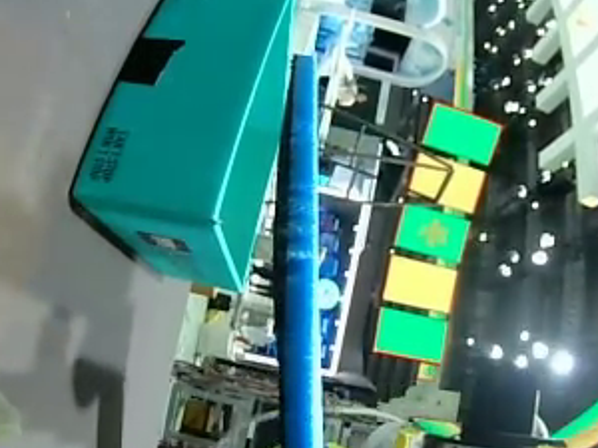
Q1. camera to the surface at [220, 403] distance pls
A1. 234 centimetres

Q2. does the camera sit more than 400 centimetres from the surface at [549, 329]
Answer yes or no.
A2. yes

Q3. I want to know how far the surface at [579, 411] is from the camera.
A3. 395 centimetres

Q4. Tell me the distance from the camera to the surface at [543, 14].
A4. 627 centimetres

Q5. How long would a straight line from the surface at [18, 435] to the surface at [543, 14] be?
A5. 872 centimetres

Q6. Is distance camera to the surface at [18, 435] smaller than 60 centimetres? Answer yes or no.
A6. yes

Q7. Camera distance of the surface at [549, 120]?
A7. 609 centimetres

